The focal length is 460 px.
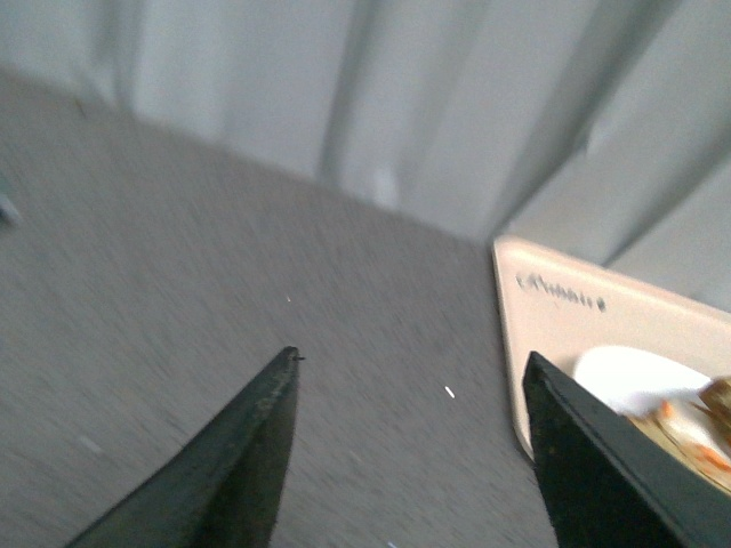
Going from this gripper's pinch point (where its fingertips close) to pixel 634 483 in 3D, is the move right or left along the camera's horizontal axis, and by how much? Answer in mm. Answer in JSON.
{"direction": "right", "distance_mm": 29}

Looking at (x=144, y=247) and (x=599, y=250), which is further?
(x=599, y=250)

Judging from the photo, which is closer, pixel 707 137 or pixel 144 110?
pixel 707 137

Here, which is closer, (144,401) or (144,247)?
(144,401)

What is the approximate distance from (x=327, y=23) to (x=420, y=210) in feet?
0.657

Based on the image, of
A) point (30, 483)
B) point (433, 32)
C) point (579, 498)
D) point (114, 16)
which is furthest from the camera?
point (114, 16)

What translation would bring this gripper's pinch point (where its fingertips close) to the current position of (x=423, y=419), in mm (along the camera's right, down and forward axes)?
(32, 77, 221)

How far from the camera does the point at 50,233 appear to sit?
1.182 feet

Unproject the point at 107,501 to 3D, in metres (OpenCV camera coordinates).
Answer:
(-0.129, 0.111, 0.226)

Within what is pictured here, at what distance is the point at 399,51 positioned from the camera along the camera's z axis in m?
0.403

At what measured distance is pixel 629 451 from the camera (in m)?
0.068

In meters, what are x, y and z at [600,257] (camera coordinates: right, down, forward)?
(0.267, -0.026, 0.514)

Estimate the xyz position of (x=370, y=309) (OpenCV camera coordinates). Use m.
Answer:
(0.005, 0.026, 0.398)

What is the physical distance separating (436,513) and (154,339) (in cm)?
21.5

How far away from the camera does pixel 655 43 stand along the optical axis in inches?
14.19

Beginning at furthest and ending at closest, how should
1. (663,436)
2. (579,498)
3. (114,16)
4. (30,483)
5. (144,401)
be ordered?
(114,16) → (663,436) → (144,401) → (30,483) → (579,498)

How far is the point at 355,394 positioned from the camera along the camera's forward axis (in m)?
0.323

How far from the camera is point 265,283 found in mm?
385

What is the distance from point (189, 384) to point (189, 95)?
0.306 meters

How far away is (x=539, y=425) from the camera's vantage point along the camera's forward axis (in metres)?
0.089

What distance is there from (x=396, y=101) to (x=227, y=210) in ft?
0.640

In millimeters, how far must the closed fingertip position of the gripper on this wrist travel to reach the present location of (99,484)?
211

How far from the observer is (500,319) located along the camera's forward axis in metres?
0.437

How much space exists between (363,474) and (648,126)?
383mm

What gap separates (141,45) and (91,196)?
0.155m

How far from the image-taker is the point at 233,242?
414 mm

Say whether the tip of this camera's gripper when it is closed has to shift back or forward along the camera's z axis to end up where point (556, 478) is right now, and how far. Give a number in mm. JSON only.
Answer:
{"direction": "back", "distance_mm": 18}
